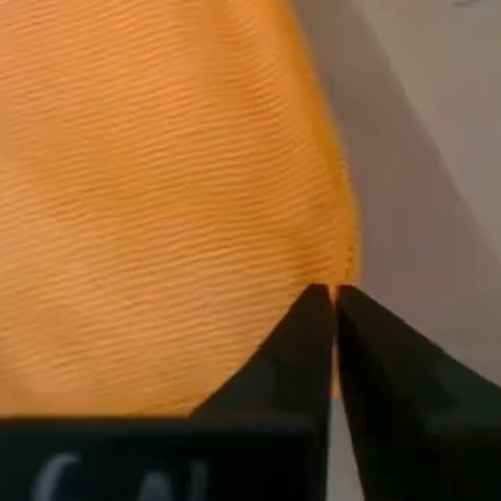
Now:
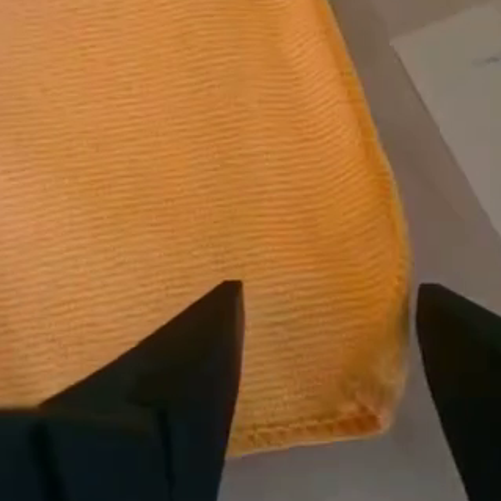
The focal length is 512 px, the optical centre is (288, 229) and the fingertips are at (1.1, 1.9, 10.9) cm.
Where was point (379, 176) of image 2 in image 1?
[328, 152]
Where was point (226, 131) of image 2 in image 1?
[180, 116]
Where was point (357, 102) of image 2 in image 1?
[307, 74]
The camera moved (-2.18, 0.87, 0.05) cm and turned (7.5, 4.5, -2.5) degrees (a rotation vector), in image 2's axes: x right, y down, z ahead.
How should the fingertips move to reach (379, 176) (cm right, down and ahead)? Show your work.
Match in image 1: (328, 152)
Lens distortion: small
With the camera's turn undone = (328, 152) rotated by (-7.5, -4.5, 2.5) degrees = (289, 221)
Parallax in x = 289 - 379 = -90 px
Pixels from centre = 289 - 288 = 1 px
Depth = (focal length * move right - pixels from centre * move ahead) / parallax = (512 * (-2.18) - 1 * 0.05) / (-90) = (-1116.16 - 0.05) / (-90) = -1116.21 / (-90) = 12.4 cm
Right of the camera = (x - centre x) * depth / focal length = (379 - 288) * 12.4 / 512 = 2.2 cm
Down from the camera = (y - centre y) * depth / focal length = (176 - 229) * 12.4 / 512 = -1.3 cm
Offset = (right, down, depth) - fingertips = (2.2, -1.3, 12.4) - (1.1, 1.9, 10.9) = (1.1, -3.2, 1.5) cm
Between the fingers? no
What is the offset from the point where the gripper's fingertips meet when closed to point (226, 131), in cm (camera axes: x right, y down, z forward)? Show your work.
Match in image 1: (180, 116)
Lens distortion: small
With the camera's turn undone = (180, 116) rotated by (-7.5, -4.5, 2.5) degrees = (143, 178)
Parallax in x = 143 - 226 = -83 px
Pixels from centre = 143 - 288 = -145 px
Depth = (focal length * move right - pixels from centre * move ahead) / parallax = (512 * (-2.18) - (-145) * 0.05) / (-83) = (-1116.16 - (-7.25)) / (-83) = -1108.91 / (-83) = 13.4 cm
Right of the camera = (x - centre x) * depth / focal length = (226 - 288) * 13.4 / 512 = -1.6 cm
Down from the camera = (y - centre y) * depth / focal length = (131 - 229) * 13.4 / 512 = -2.6 cm
Offset = (right, down, depth) - fingertips = (-1.6, -2.6, 13.4) - (1.1, 1.9, 10.9) = (-2.7, -4.5, 2.5) cm
Between the fingers? no
